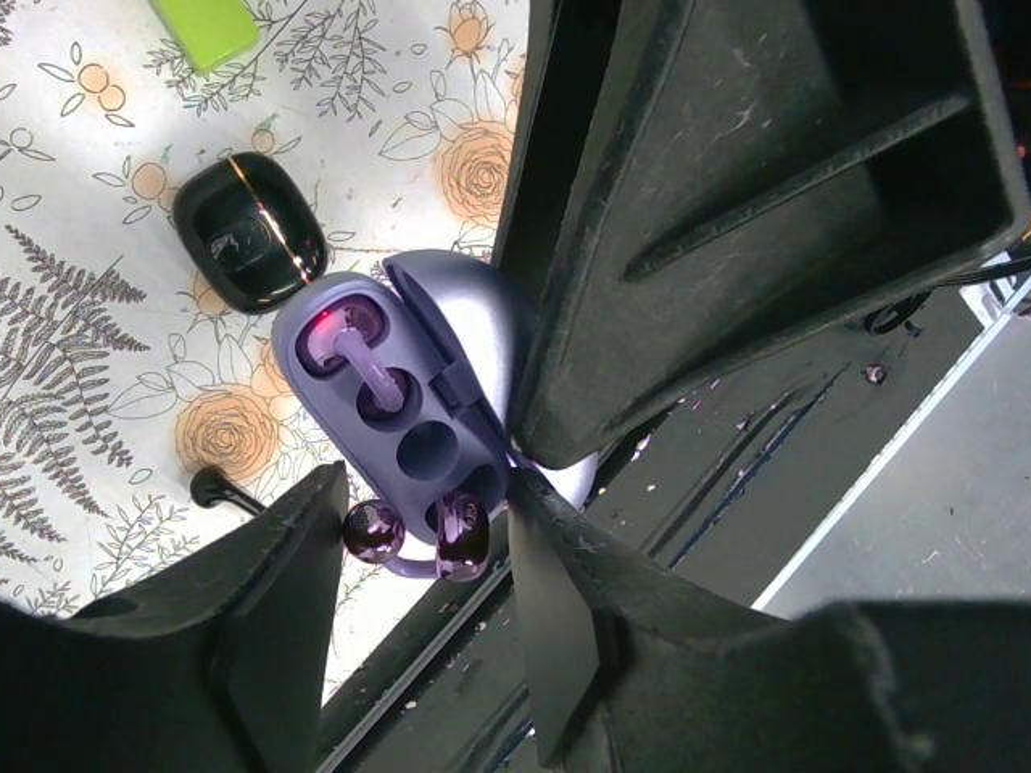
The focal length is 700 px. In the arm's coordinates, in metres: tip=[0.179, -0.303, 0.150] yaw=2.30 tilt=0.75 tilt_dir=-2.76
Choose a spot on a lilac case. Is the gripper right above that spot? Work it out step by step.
Lilac case: at (429, 451)
Going straight down, the gripper lands at: (424, 480)
Error right in the image ≈ -0.003 m
Error up in the image ≈ 0.009 m
Image right, in the arm's axes = (cos(yaw), sin(yaw)) = (cos(2.30), sin(2.30)) = (-0.666, 0.746)
Image up, in the arm's axes = (-sin(yaw), cos(yaw)) = (-0.746, -0.666)
Move = error right · image right + error up · image up = -0.003 · (-0.666, 0.746) + 0.009 · (-0.746, -0.666) = (-0.005, -0.008) m
Goal = tip + move = (0.179, -0.303) + (-0.005, -0.008) = (0.174, -0.311) m
Length of the move = √((-0.005)² + (-0.008)²) = 0.009 m
Lined up (within 0.02 m)? 0.009 < 0.02, so yes
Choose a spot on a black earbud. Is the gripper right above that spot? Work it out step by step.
Black earbud: at (211, 487)
Going straight down, the gripper lands at: (424, 480)
Error right in the image ≈ -0.046 m
Error up in the image ≈ -0.037 m
Image right, in the arm's axes = (cos(yaw), sin(yaw)) = (cos(2.30), sin(2.30)) = (-0.666, 0.746)
Image up, in the arm's axes = (-sin(yaw), cos(yaw)) = (-0.746, -0.666)
Move = error right · image right + error up · image up = -0.046 · (-0.666, 0.746) + (-0.037) · (-0.746, -0.666) = (0.058, -0.010) m
Goal = tip + move = (0.179, -0.303) + (0.058, -0.010) = (0.237, -0.313) m
Length of the move = √(0.058² + (-0.010)²) = 0.059 m
Lined up (within 0.02 m)? 0.059 ≥ 0.02, so no
